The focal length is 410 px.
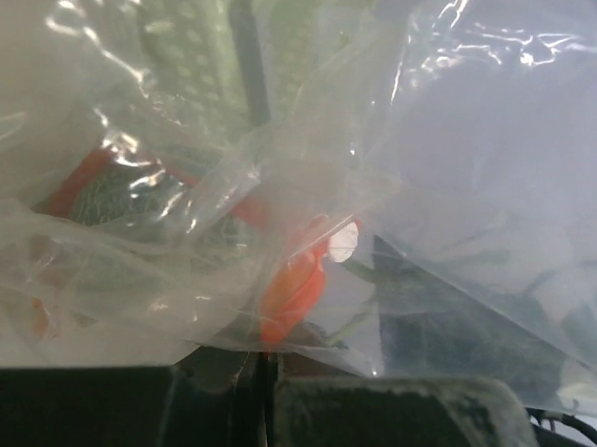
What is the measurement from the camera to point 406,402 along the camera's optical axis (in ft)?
0.108

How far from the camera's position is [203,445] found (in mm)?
45

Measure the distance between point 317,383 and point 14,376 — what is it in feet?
0.083

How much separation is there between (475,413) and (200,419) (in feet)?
0.090

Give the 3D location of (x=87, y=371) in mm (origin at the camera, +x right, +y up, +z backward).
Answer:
(-18, -13, -34)

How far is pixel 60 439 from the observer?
3.0cm

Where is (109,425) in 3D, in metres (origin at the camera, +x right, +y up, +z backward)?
(-0.015, -0.016, -0.031)

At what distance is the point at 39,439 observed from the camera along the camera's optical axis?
0.030 m

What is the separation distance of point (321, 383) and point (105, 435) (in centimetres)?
1.7

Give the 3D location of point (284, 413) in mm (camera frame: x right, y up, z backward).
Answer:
(-1, -15, -32)

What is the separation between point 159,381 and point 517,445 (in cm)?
2.9

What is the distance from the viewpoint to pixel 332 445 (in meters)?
0.031

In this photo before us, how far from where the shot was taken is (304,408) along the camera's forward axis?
0.106ft

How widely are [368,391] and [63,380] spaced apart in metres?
0.025

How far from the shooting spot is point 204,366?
0.078m

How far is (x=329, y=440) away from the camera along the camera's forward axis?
0.101 ft

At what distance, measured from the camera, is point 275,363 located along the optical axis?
8.1 cm
